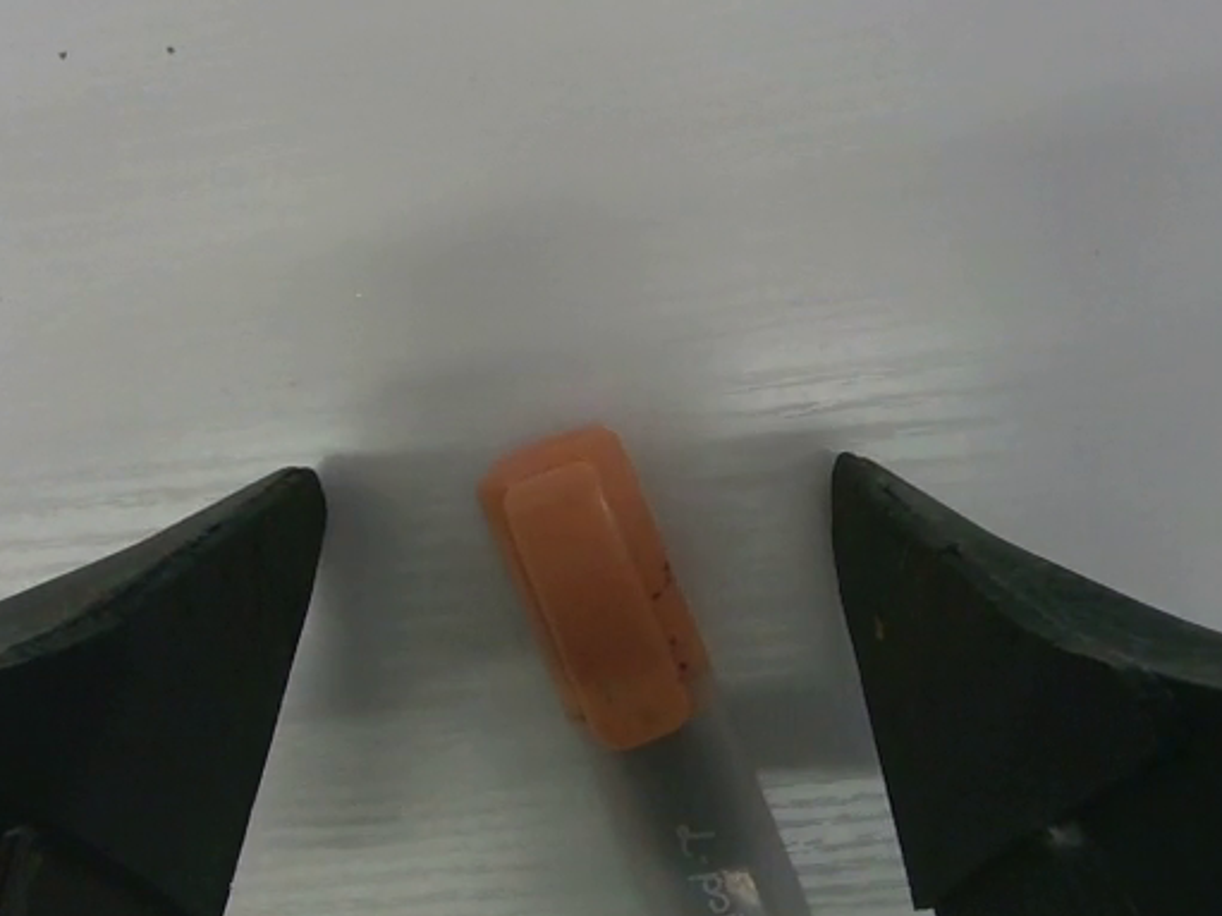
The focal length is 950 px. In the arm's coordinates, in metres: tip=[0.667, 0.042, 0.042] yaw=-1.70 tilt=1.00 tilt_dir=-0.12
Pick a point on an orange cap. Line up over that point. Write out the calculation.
Orange cap: at (567, 510)
Spot straight below the gripper: (573, 482)
Error right in the picture ~ 0.001 m
Error up in the picture ~ -0.004 m
Picture right, in the arm's axes = (cos(yaw), sin(yaw)) = (cos(-1.70), sin(-1.70)) = (-0.129, -0.992)
Picture up, in the arm's axes = (-sin(yaw), cos(yaw)) = (0.992, -0.129)
Move = error right * picture right + error up * picture up = 0.001 * (-0.129, -0.992) + (-0.004) * (0.992, -0.129) = (-0.004, 0.000) m
Goal = tip + move = (0.667, 0.042) + (-0.004, 0.000) = (0.663, 0.042) m
Length of the move = sqrt((-0.004)**2 + 0.000**2) = 0.004 m
Lined up before the move (within 0.02 m)? 0.004 < 0.02, so yes
